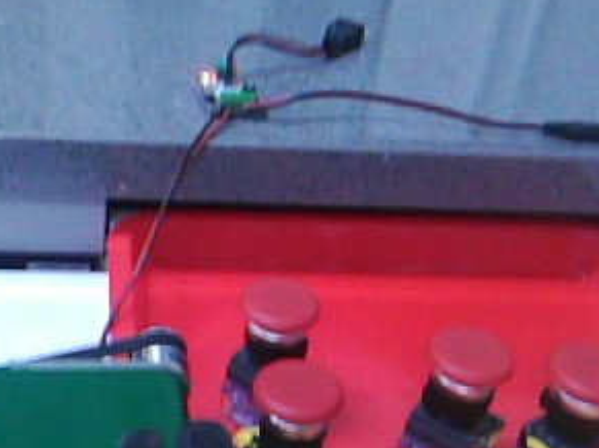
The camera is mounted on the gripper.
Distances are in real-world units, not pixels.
What is the direct line distance between the point at 233,136 and the point at 482,93?
0.184 metres
Need depth of the point at 482,93 from the camera.
0.673 metres
Checking: how far is the point at 190,225 from my camera right now?
0.598 metres
How far does the point at 402,432 sit from the point at 186,202?
0.179 metres
Could you work out the distance between the point at 58,206 and the point at 190,225?
0.079 metres
